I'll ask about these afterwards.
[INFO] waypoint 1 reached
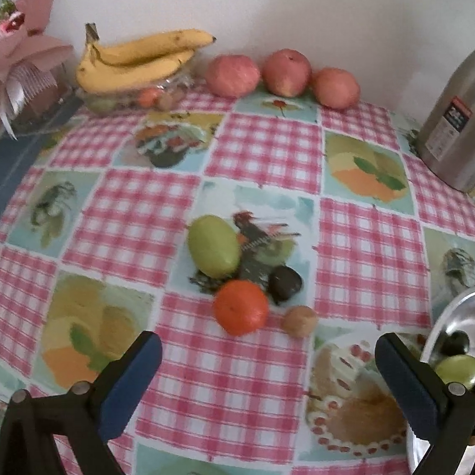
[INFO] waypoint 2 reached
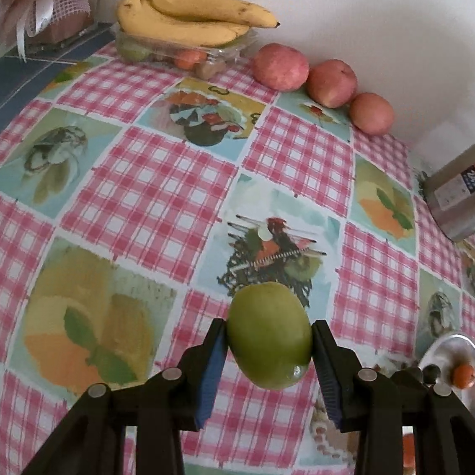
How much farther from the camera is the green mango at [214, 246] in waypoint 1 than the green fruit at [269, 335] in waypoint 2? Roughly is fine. 85 mm
